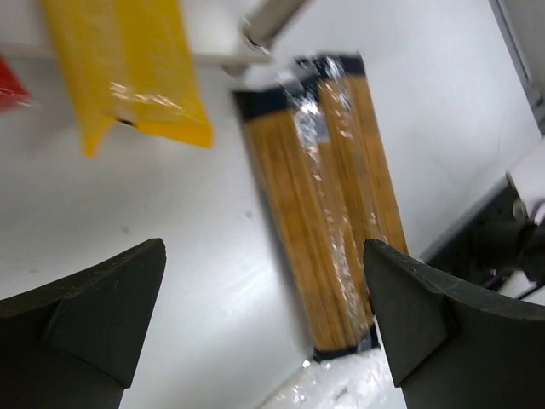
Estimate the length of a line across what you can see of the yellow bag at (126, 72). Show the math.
Actual size ≈ 7.8 cm
Endpoints: (67, 88), (191, 56)
Apparent size = √((191 − 67)² + (88 − 56)²) = 128 px
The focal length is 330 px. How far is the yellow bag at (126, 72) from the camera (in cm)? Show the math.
Distance from the camera = focal length × actual size ÷ apparent size = 330 × 7.8 ÷ 128 = 20.1 cm
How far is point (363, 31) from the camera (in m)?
0.38
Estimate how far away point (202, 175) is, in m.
0.30
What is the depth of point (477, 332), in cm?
6.6
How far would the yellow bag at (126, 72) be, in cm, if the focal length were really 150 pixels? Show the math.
Distance from the camera = focal length × actual size ÷ apparent size = 150 × 7.8 ÷ 128 = 9.1 cm
